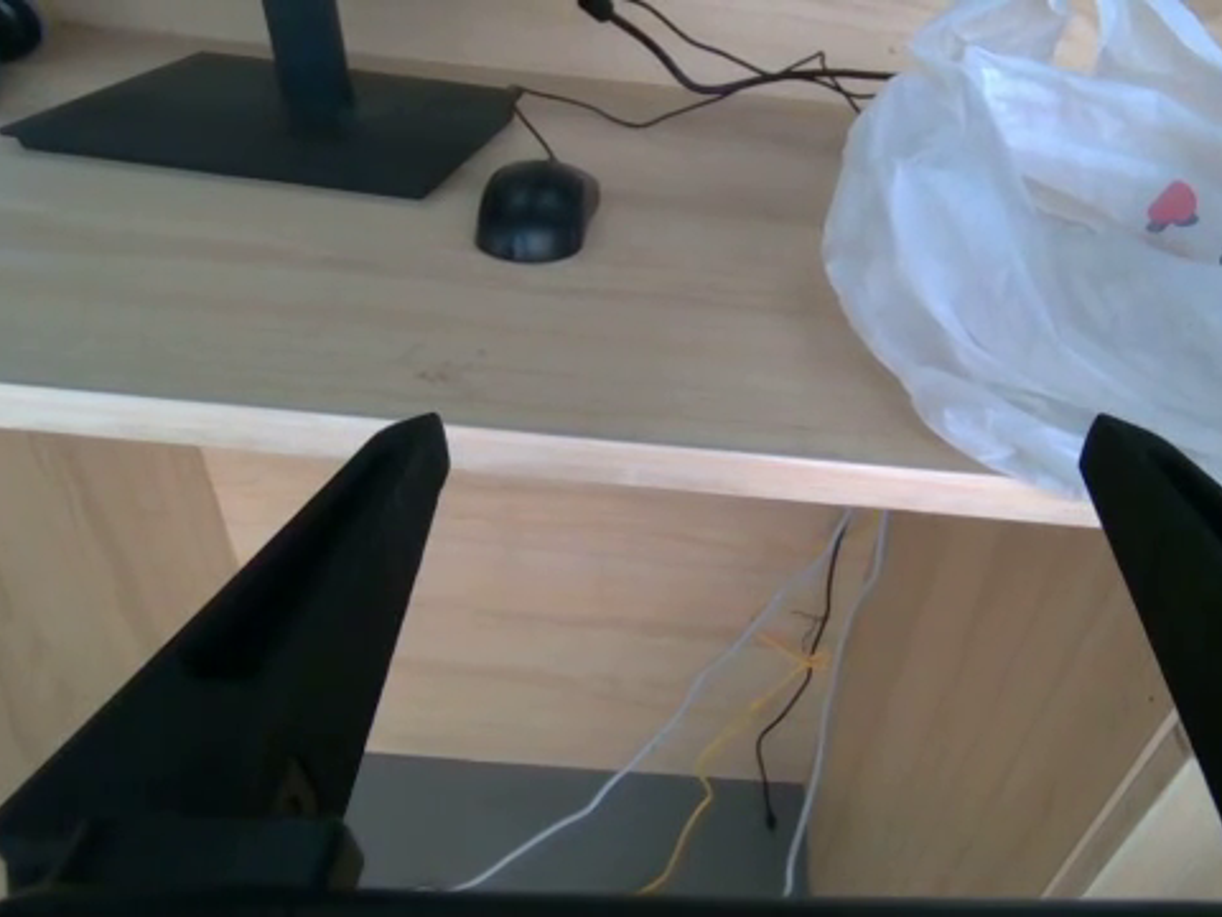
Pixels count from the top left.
Input: To place the bag near (x=1126, y=250) at the black mouse, which direction across the image would it travel, left or right?
Output: Left.
Input: What depth direction, closer to the camera or farther from it, takes the bag near (x=1126, y=250) to the black mouse?
Output: Farther.
Input: If the fingers spread to 30 mm, is the black mouse narrow enough for them? Write 1 for yes and 0 for no.
Output: 0
